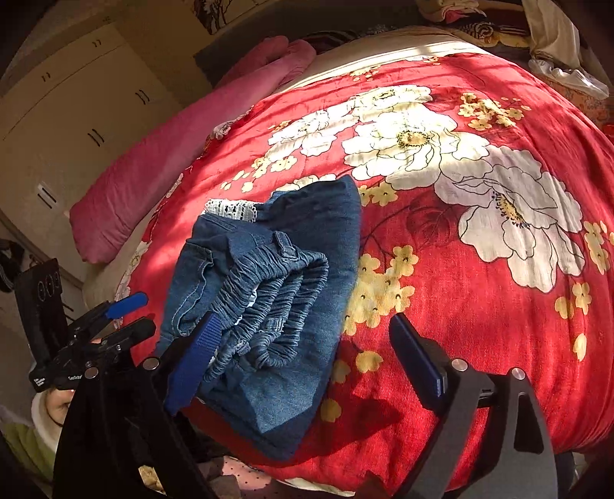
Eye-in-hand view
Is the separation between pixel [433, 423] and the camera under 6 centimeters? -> no
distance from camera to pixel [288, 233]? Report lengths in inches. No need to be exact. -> 8 inches
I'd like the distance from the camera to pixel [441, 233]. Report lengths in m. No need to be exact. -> 0.15 meters
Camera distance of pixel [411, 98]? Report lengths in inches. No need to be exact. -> 11 inches
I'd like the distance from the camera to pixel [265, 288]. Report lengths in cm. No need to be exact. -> 15 centimeters
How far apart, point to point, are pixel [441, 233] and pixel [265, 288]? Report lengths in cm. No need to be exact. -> 13 centimeters
